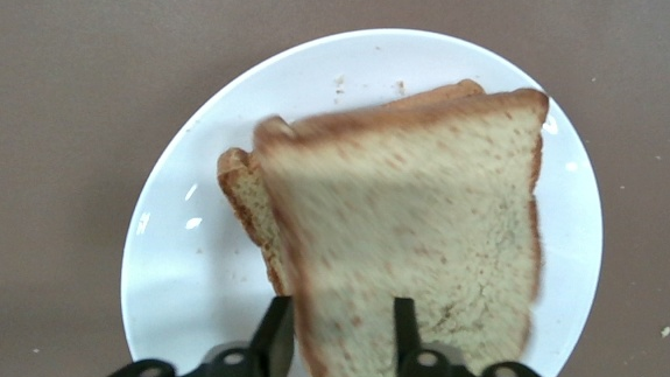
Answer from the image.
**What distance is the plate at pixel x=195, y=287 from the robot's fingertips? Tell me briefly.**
7.3 cm from the fingertips.

